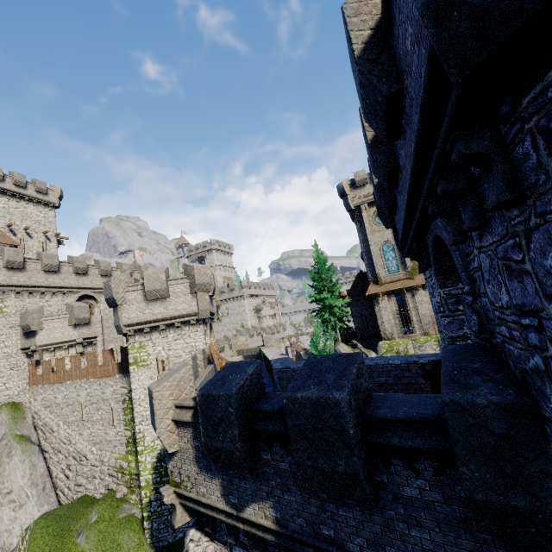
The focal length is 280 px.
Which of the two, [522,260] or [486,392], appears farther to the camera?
[486,392]

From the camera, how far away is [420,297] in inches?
1209

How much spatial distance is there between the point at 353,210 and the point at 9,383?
3890 centimetres

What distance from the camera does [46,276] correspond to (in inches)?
1115

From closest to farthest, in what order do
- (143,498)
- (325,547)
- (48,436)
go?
(325,547)
(143,498)
(48,436)

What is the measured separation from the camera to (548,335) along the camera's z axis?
2.67m

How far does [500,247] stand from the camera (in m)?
3.24

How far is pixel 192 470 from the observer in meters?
7.88

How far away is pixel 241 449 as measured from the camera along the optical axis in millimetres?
6266

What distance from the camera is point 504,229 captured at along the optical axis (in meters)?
3.05

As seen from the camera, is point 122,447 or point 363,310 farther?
point 363,310

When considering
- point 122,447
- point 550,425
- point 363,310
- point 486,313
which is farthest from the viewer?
point 363,310

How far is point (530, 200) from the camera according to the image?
2428mm

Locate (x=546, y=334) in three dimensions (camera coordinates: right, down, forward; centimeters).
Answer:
(264, 57, 270)

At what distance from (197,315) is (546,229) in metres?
18.2

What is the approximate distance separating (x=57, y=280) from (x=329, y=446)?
34291mm

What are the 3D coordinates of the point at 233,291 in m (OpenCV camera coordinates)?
(-10.94, 4.09, 70.75)

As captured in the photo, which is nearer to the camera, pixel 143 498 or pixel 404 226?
pixel 404 226

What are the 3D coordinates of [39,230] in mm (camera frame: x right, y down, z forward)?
(-34339, -6568, 40031)

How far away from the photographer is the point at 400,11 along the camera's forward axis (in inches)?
122

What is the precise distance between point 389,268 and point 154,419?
3003 cm

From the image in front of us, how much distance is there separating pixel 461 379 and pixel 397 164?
453 cm

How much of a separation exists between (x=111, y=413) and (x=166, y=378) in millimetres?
16540
